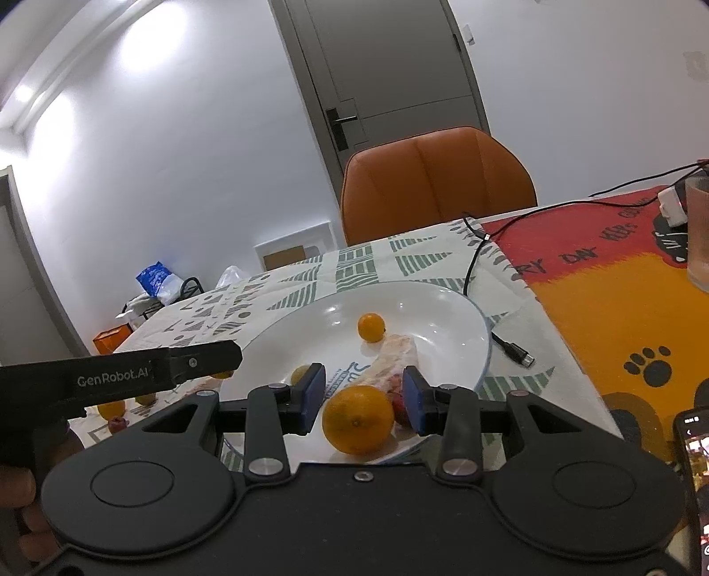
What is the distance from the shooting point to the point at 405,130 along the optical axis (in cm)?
155.4

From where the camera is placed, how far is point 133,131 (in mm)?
1505

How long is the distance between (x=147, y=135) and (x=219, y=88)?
0.55 meters

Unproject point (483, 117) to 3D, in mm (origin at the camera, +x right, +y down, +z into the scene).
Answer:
(635, -932, 1498)

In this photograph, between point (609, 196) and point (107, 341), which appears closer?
point (609, 196)

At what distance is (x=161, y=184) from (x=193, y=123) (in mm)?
426

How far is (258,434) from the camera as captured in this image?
0.07m

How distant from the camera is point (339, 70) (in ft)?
4.65

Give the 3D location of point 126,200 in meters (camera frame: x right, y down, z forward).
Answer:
(-1.556, -0.602, 1.697)

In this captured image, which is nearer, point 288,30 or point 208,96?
point 288,30

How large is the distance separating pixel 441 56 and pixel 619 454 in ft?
6.10

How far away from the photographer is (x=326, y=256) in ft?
1.85

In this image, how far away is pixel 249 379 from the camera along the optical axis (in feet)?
0.85

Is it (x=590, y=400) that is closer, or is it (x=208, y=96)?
(x=590, y=400)

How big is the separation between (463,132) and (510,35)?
2.093 feet

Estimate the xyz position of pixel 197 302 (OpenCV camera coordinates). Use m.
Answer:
(-0.324, 0.019, 0.586)

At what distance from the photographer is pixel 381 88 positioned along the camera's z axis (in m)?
1.46

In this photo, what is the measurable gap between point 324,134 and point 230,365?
1.66 m

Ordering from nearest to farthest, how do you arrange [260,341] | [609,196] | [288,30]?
[260,341], [609,196], [288,30]

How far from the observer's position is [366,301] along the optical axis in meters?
0.31

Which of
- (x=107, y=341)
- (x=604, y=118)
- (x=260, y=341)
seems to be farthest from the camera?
(x=107, y=341)

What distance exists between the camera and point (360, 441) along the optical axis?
17.1 cm

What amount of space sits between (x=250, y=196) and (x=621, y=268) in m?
1.78
